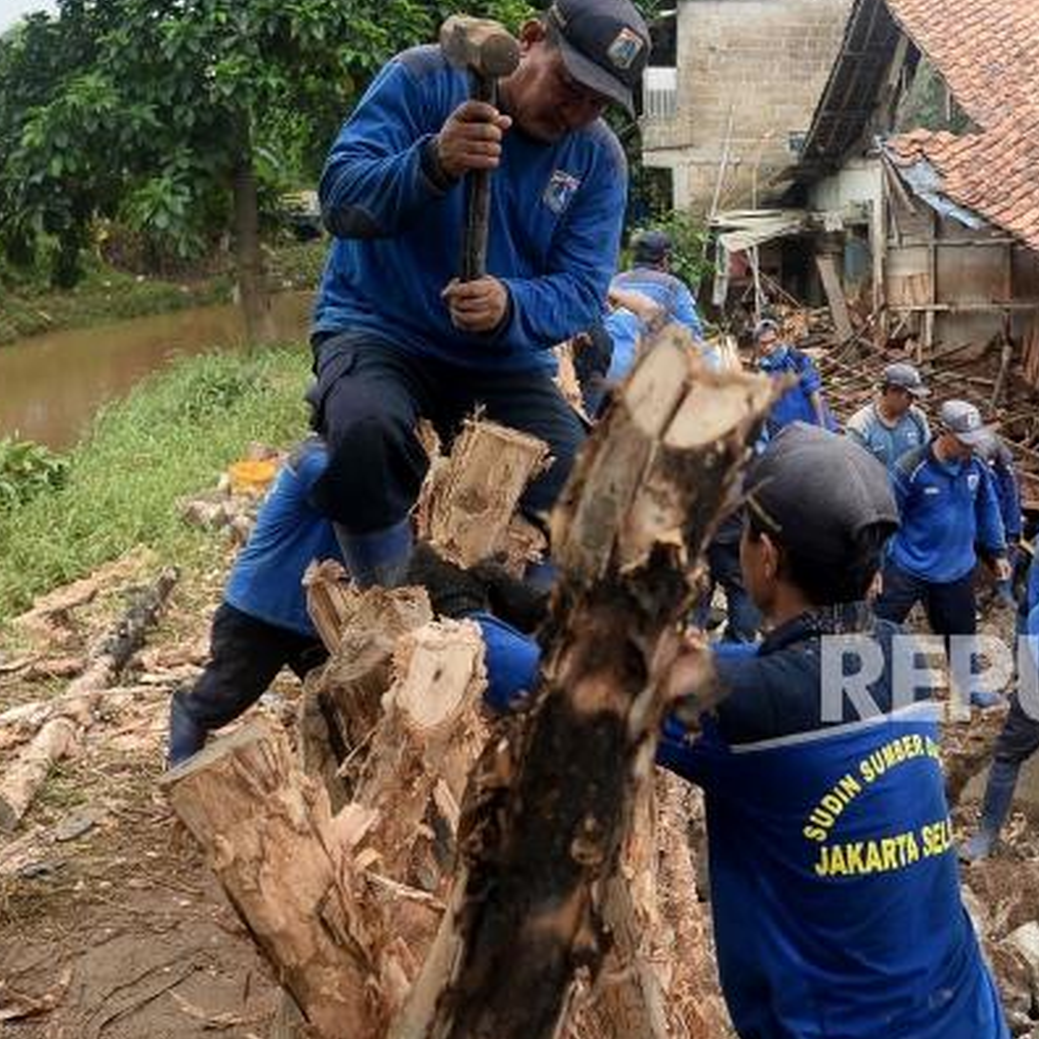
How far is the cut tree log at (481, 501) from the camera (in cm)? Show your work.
Edge pixels: (479, 419), (479, 562)
Actual span ≈ 26.4 cm
Span in the image = 562 − 419 = 143 px
Focal length ≈ 1280 px
Distance = focal length × actual span ÷ span in the image = 1280 × 26.4 ÷ 143 = 236.3 cm
